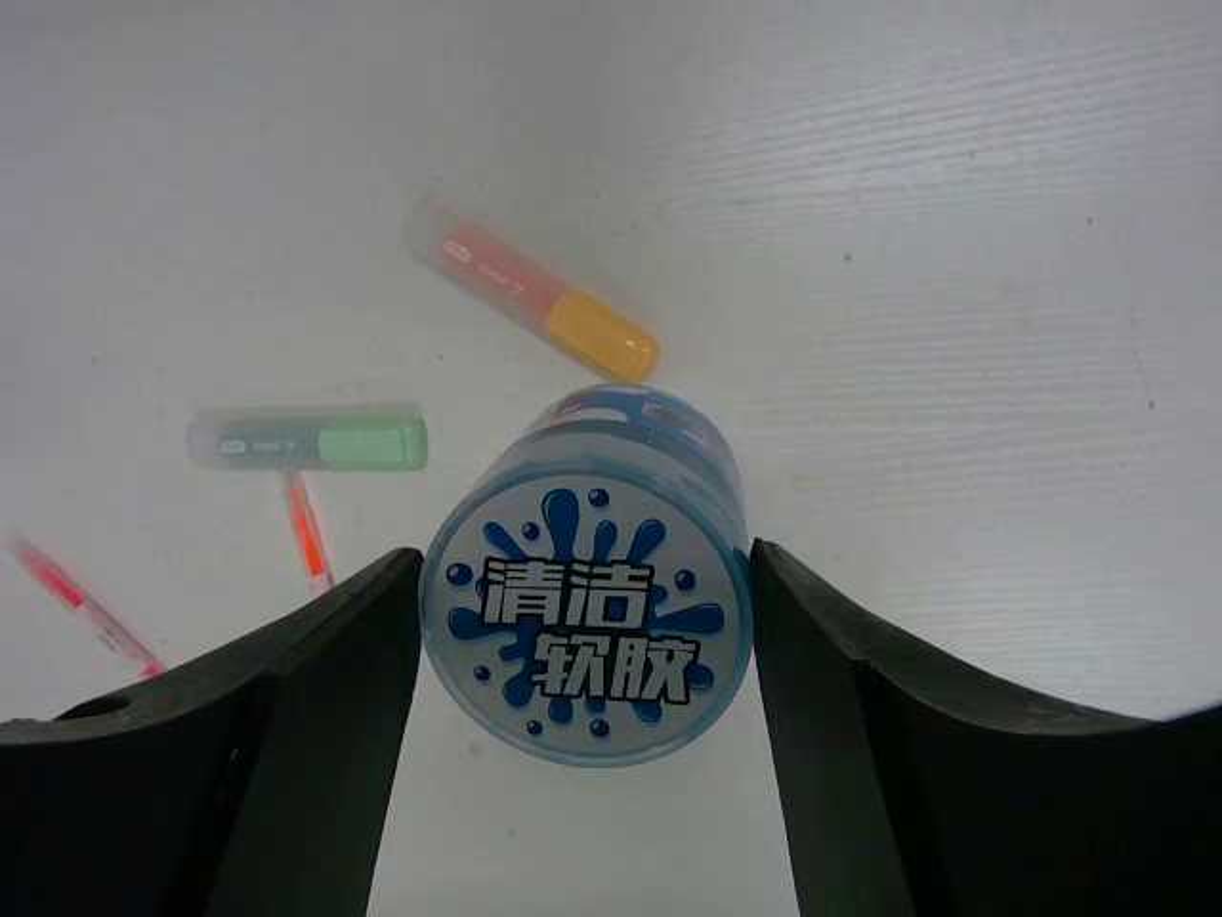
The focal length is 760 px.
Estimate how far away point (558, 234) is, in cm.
31.3
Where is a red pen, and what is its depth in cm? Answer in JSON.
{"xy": [31, 558], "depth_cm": 40.0}
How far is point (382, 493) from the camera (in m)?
0.35
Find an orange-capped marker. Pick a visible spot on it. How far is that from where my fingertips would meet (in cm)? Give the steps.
Where the fingertips would meet: pixel (587, 561), depth ~ 14.9 cm
Orange-capped marker: pixel (451, 243), depth ~ 31.1 cm
Forward = object depth - fingertip depth = 31.1 - 14.9 = 16.2 cm
Right of the fingertips ~ -6.2 cm
Down from the fingertips ~ -11.0 cm
Total distance = sqrt(forward**2 + right**2 + down**2) = sqrt(16.2**2 + (-6.2)**2 + (-11.0)**2) = 20.5 cm
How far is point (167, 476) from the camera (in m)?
0.37
